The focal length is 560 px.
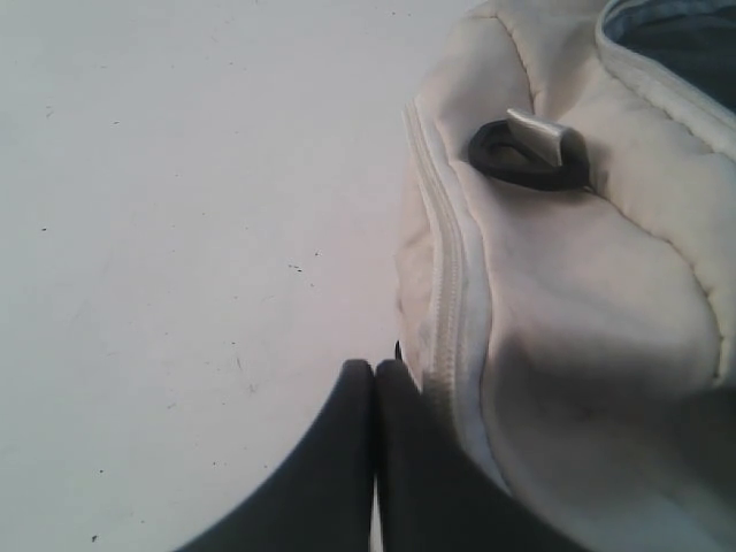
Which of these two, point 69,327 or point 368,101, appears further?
point 368,101

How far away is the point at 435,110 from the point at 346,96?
0.285m

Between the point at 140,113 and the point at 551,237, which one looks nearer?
the point at 551,237

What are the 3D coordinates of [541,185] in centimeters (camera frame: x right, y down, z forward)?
(5.9, -2.2, 19.1)

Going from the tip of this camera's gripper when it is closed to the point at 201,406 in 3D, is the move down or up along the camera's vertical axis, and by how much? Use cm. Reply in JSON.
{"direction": "down", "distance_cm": 4.0}

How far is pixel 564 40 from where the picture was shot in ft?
0.785

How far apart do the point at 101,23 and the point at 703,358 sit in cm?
60.0

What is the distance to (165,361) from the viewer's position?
27.9 cm

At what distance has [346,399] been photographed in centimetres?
9.6

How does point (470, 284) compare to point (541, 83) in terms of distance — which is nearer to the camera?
point (470, 284)

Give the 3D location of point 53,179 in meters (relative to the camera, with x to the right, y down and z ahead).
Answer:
(-0.210, -0.047, 0.385)

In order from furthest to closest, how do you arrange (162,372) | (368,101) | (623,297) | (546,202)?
(368,101)
(162,372)
(546,202)
(623,297)

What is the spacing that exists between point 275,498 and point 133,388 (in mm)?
223

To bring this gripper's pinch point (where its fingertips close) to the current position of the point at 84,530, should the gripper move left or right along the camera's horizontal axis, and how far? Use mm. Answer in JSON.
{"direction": "left", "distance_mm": 111}

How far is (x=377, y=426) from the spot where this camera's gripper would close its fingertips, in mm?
28

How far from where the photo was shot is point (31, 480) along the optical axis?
23.5cm

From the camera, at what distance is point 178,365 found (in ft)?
0.912

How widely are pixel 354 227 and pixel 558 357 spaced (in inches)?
9.76

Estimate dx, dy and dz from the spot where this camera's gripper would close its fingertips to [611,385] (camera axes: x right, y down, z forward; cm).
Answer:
(5.1, -0.3, 0.2)

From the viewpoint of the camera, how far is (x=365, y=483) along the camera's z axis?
78 millimetres

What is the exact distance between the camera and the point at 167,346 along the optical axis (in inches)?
11.26

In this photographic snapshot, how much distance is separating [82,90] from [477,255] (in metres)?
0.440

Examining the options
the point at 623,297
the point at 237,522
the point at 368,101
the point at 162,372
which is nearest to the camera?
the point at 237,522

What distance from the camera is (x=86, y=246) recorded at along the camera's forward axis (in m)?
0.338

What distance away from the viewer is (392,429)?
88mm

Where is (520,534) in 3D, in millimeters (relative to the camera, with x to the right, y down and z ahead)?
(17, 30, 61)

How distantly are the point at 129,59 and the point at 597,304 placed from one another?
50.2 cm
